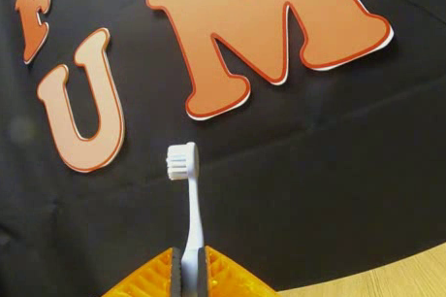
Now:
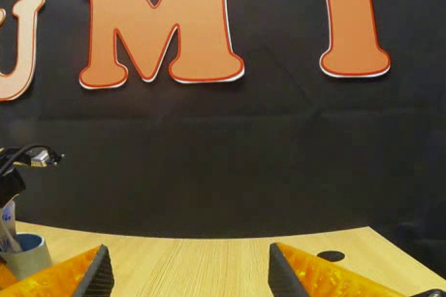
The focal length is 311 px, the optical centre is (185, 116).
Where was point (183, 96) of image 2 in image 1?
[331, 88]
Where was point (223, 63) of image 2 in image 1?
[365, 28]
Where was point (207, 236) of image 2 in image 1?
[413, 258]
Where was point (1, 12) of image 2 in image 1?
[62, 68]
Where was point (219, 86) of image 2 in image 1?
[372, 59]
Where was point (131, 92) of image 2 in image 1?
[261, 106]
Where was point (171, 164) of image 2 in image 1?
[350, 181]
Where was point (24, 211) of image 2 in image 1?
hidden
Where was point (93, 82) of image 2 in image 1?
[206, 109]
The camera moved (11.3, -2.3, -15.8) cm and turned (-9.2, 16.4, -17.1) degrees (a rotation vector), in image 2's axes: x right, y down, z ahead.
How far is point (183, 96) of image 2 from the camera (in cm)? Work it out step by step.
In image 1: (331, 88)
Lens distortion: too large to triangulate
Depth ≈ 60.3 cm
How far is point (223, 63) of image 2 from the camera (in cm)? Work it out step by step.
In image 1: (365, 28)
Lens distortion: too large to triangulate
Depth ≈ 57.4 cm
